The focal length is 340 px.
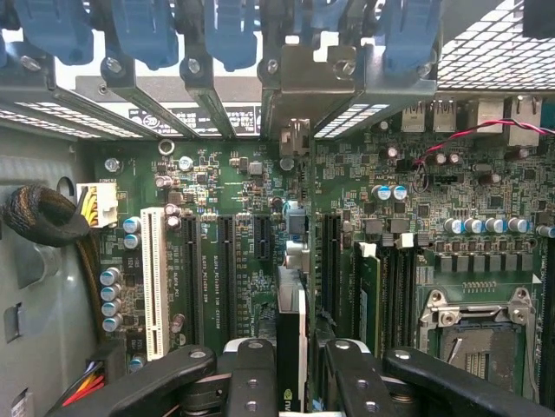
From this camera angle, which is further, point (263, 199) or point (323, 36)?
point (263, 199)

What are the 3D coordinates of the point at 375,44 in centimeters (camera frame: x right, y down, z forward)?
(2.6, -4.4, 8.9)

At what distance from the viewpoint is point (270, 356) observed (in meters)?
0.100

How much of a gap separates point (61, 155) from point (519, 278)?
0.279m

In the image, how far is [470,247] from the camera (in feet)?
0.692

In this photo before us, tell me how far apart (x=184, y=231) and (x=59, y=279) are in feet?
0.220

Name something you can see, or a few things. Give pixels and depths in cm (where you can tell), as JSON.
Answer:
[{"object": "blue latches", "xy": [138, 36], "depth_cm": 7.5}, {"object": "motherboard", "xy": [216, 187], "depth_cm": 20.1}, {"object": "gpu", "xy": [291, 321], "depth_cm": 13.1}, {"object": "metal bracket", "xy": [295, 138]}, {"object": "CPU socket", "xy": [472, 321], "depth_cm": 21.4}]

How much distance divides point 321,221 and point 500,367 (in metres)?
0.152

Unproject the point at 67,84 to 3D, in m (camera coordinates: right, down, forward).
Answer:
(-0.057, -0.035, 0.092)

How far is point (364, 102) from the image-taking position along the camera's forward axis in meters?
0.103

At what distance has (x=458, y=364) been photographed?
0.706 feet

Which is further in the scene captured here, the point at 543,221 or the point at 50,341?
the point at 543,221

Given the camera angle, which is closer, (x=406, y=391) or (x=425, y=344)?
(x=406, y=391)

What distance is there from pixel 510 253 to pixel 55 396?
0.269 m

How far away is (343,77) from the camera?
0.092m

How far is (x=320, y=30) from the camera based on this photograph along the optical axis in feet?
0.281

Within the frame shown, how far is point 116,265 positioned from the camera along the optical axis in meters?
0.200

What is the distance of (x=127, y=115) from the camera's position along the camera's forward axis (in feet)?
0.435
